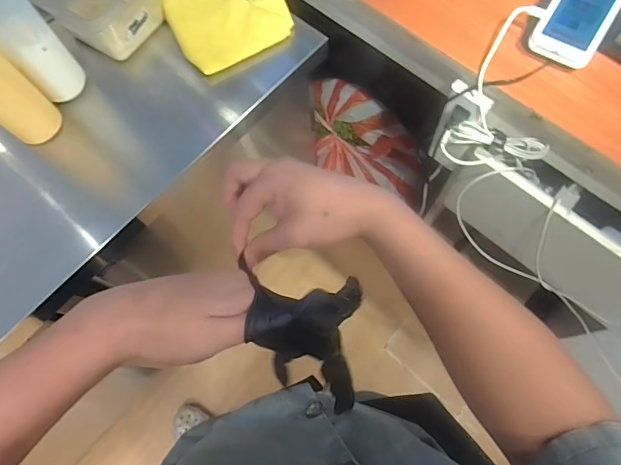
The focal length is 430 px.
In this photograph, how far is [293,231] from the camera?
0.340 metres

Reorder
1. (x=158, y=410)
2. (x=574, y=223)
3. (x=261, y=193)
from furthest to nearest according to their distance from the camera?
(x=158, y=410), (x=574, y=223), (x=261, y=193)

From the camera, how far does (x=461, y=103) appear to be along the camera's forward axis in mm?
606

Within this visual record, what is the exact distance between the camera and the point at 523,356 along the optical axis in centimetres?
31.6

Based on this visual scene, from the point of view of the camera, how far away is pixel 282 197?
33.9 centimetres

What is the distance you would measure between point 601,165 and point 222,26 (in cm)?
57.8

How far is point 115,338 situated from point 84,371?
0.092ft

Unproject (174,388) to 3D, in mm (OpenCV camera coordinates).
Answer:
(-411, 470, 1302)

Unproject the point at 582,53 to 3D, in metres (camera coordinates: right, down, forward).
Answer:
(0.345, -0.228, 0.538)

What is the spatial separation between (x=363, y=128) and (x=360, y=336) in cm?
66.7

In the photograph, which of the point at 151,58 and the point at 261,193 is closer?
the point at 261,193

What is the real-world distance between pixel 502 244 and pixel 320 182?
0.542 meters

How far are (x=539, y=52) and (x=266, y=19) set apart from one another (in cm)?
39.7

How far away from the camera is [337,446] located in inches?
13.26

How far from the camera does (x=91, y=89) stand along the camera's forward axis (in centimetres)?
67.7

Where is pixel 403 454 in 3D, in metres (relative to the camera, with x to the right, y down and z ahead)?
(0.065, 0.155, 0.302)

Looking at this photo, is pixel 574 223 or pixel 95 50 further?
pixel 95 50

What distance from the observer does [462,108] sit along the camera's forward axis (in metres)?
0.608

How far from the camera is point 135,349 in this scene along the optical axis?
0.928 ft

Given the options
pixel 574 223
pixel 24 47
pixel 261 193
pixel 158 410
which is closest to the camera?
pixel 261 193

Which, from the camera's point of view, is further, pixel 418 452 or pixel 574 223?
pixel 574 223

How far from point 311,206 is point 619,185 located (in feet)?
1.533

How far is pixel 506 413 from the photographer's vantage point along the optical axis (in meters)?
0.323
